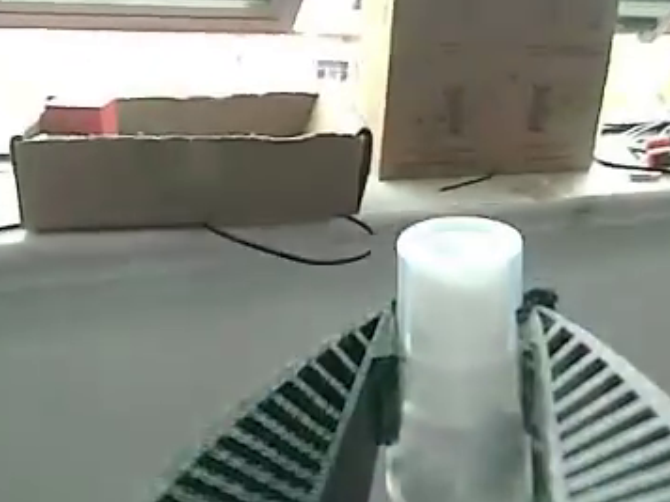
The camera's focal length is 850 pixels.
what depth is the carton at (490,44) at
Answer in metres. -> Somewhere near 0.548m.
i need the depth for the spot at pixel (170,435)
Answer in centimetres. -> Depth: 55.3cm.
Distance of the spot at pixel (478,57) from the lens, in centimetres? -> The depth is 55.0cm.
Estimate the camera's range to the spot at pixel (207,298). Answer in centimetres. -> Somewhere near 53.2cm.
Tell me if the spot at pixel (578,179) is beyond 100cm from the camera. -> no
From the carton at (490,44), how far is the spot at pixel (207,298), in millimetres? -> roughly 244mm
